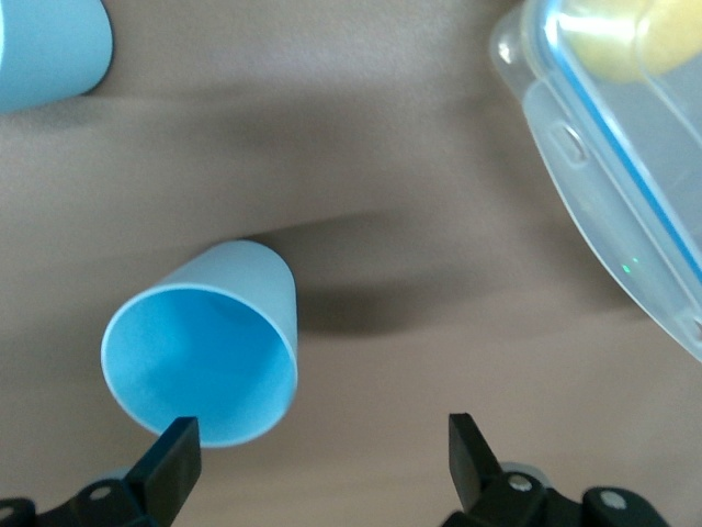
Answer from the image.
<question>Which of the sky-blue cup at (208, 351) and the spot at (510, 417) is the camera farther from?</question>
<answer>the spot at (510, 417)</answer>
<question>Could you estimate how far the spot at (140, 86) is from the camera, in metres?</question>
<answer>approx. 0.203 metres</answer>
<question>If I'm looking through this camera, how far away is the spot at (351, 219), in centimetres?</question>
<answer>approx. 23.0 centimetres</answer>
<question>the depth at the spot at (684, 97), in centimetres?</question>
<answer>approx. 20.0 centimetres</answer>
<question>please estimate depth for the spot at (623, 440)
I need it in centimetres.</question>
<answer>approx. 28.9 centimetres</answer>
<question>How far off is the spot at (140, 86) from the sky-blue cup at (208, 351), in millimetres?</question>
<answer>approx. 136 millimetres</answer>
